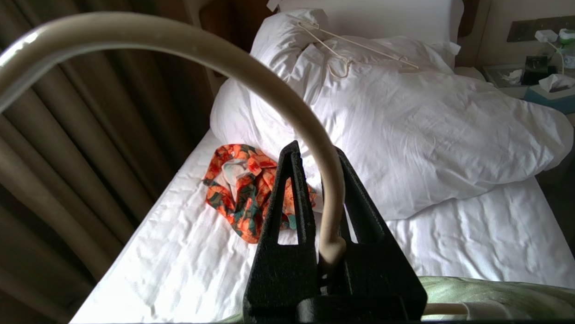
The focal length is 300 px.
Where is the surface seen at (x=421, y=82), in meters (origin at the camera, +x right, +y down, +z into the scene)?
(0.367, -0.217, 0.809)

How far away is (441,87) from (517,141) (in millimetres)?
235

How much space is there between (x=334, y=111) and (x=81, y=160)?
3.980 ft

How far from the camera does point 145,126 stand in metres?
1.699

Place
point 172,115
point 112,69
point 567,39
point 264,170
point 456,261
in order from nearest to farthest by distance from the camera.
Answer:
point 456,261 → point 264,170 → point 567,39 → point 112,69 → point 172,115

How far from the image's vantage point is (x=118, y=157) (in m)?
1.491

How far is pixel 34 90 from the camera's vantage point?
118.8 centimetres

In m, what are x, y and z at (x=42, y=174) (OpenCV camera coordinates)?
(-0.994, 0.052, 1.199)

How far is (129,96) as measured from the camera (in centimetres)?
162.3

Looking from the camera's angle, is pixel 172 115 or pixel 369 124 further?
pixel 172 115

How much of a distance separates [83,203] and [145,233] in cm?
69.3

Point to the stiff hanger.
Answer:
[251, 73]

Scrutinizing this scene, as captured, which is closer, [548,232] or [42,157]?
[548,232]

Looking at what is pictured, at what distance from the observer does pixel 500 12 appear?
128.8 cm

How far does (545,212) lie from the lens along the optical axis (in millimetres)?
770

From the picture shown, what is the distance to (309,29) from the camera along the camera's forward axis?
916mm

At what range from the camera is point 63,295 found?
143.6 centimetres

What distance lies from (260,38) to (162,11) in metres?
0.995
